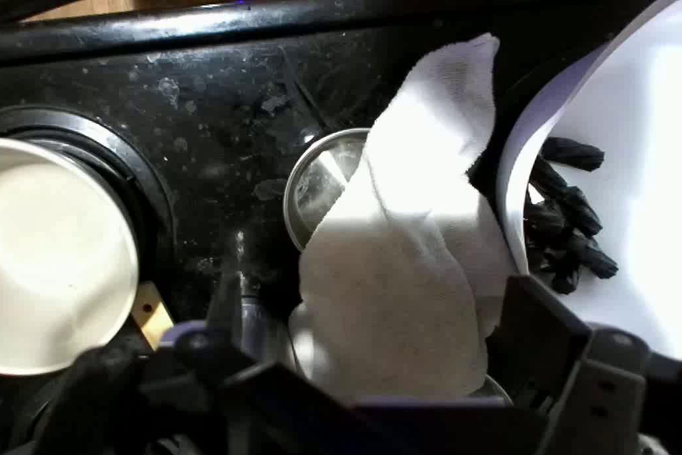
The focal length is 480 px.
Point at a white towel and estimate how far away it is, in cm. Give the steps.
Pixel: (395, 309)
Endpoints: (331, 206), (501, 230)
Span in pixels = sqrt((501 - 331)^2 + (230 - 206)^2) = 172 px
Actual span ≈ 11.9 cm
Distance = focal length * actual span / span in pixels = 480 * 11.9 / 172 = 33.2 cm
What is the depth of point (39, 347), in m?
0.339
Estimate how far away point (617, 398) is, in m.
0.088
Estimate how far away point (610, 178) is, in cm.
39.2
